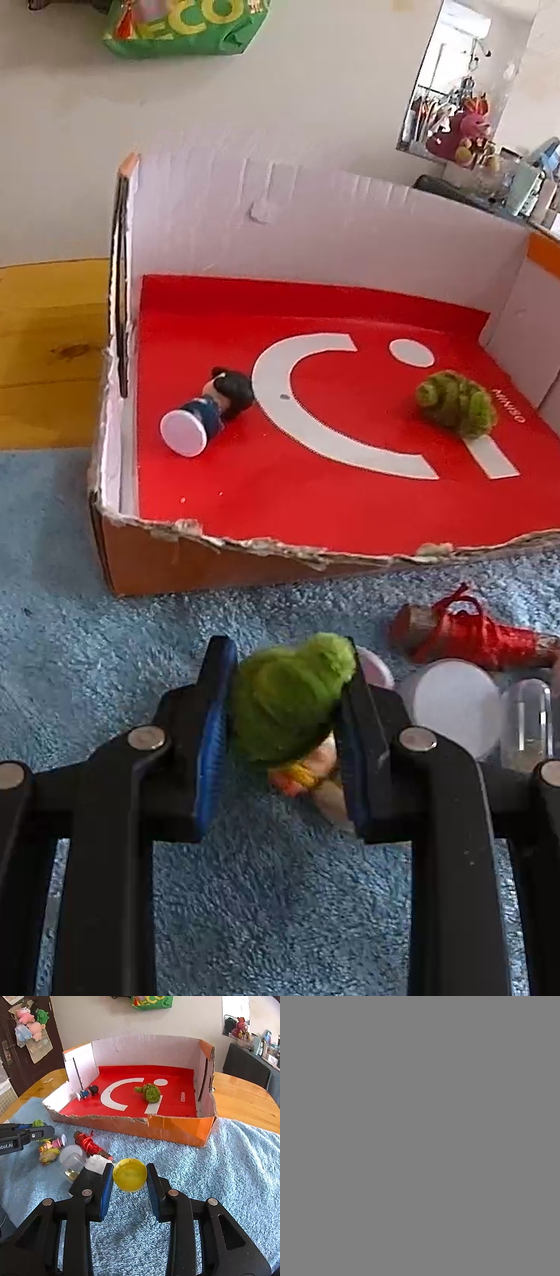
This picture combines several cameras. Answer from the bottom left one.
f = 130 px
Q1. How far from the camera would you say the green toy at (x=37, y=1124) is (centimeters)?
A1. Roughly 15.4cm

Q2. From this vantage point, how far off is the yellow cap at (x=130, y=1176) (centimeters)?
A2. Roughly 11.0cm

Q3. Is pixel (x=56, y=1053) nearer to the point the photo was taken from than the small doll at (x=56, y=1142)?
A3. Nope

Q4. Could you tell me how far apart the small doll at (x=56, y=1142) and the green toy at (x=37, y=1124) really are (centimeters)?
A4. Roughly 4.3cm

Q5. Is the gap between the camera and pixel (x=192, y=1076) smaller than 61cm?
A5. Yep

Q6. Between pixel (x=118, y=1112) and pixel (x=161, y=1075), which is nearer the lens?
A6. Pixel (x=118, y=1112)

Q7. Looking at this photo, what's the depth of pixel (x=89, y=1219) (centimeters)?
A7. Roughly 6.0cm

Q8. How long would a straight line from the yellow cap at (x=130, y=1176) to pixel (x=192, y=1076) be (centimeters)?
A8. Roughly 27.9cm

